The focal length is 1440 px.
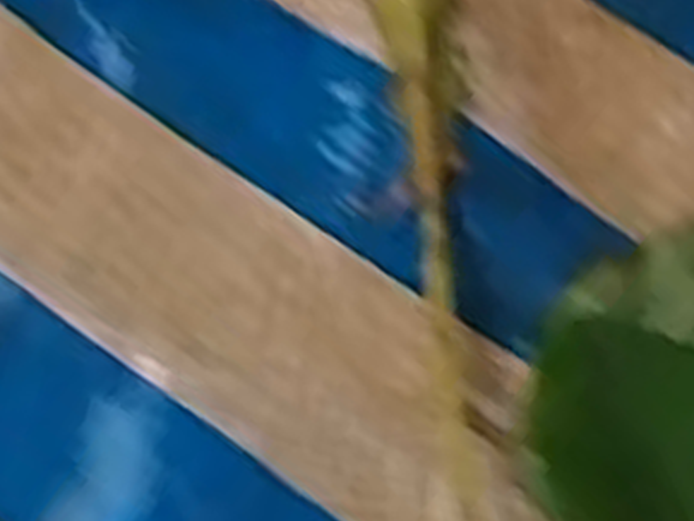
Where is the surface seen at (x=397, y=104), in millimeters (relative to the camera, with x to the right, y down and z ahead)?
(6, -18, 164)

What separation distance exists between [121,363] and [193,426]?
0.036 ft

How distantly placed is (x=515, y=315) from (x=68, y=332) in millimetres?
48

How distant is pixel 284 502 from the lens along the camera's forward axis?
144mm

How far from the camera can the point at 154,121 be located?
0.550 feet

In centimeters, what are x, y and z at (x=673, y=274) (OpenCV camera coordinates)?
(3.6, 0.2, 15.8)

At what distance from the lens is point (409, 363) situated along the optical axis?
0.151m

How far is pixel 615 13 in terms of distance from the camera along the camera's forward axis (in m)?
0.174

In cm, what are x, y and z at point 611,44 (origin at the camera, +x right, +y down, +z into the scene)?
(3.1, -2.6, 17.2)

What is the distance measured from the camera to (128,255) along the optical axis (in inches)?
6.28

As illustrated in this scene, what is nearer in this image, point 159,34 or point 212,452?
point 212,452

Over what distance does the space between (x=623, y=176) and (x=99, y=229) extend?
0.059 m

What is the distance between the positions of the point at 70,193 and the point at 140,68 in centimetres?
1.8

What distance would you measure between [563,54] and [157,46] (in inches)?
1.88

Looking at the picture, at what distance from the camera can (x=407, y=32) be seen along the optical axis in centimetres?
16.8

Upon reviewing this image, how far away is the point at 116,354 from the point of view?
0.154 m

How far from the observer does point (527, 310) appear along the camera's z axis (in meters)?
0.155

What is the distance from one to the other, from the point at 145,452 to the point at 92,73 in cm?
4.8

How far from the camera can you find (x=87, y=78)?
171 mm
